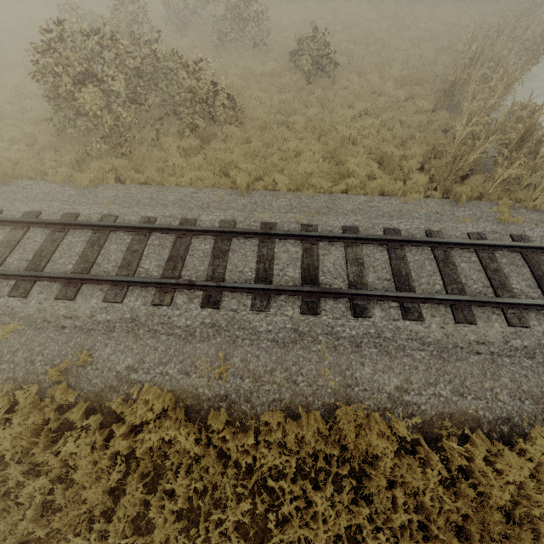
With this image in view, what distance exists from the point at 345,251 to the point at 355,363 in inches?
101

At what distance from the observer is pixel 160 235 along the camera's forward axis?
6.77 m

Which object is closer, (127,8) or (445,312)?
(445,312)

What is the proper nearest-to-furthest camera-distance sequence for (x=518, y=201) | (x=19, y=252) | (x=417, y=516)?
1. (x=417, y=516)
2. (x=19, y=252)
3. (x=518, y=201)

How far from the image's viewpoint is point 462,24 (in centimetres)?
1670

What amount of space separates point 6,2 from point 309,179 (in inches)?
1077

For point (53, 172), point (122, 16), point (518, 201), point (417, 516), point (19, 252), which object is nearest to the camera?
point (417, 516)

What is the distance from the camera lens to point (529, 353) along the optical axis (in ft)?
17.2

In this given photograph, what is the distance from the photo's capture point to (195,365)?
16.9 feet

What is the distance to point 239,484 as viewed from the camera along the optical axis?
4477mm

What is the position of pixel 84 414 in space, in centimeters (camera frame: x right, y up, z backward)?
(-349, -265, -506)

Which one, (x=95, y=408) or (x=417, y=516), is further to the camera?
(x=95, y=408)

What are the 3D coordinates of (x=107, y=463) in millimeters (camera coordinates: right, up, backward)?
(-2766, -3223, -4574)

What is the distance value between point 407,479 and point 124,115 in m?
11.1

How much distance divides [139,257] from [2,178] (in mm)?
5570

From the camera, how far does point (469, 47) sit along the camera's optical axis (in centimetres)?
1164

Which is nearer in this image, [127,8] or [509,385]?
[509,385]

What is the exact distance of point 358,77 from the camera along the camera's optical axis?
12281mm

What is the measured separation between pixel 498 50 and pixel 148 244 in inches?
688

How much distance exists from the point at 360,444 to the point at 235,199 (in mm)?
6414

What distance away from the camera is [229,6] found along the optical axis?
13.0m

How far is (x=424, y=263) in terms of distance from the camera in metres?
6.31

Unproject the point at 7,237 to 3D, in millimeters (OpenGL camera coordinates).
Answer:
(-6460, 840, -6637)
